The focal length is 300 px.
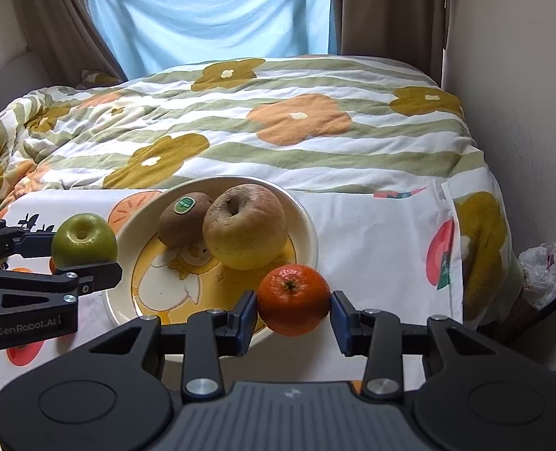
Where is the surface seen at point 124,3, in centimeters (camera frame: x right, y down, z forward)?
(-83.8, -118.5, 116.6)

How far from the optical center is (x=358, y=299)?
0.814 ft

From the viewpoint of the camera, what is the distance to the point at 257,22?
50.04 inches

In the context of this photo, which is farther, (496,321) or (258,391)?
(496,321)

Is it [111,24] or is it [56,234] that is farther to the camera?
[111,24]

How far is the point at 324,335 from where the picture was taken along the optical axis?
0.759 feet

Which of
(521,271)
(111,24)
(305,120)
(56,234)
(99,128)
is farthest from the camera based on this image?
(111,24)

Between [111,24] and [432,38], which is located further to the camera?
[111,24]

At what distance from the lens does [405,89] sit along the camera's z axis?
2.885ft

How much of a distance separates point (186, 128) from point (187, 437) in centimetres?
87.1

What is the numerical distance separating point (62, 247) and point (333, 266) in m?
0.22

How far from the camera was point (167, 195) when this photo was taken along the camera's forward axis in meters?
0.32

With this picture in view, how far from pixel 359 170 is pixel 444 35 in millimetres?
934

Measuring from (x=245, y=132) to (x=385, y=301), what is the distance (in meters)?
0.64

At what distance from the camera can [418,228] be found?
11.08 inches

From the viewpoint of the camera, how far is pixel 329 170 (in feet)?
2.10

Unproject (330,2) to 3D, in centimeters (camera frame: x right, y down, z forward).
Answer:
(22.7, -100.8, 110.3)

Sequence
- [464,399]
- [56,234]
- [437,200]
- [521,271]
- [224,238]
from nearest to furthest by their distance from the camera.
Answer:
[464,399] < [56,234] < [224,238] < [437,200] < [521,271]

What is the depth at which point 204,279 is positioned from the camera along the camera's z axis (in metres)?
0.27

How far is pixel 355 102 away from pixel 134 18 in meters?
1.32

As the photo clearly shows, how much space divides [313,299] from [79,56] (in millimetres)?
1992

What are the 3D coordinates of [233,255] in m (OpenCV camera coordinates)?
(-0.034, 0.023, 0.236)

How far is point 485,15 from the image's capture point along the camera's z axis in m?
0.65
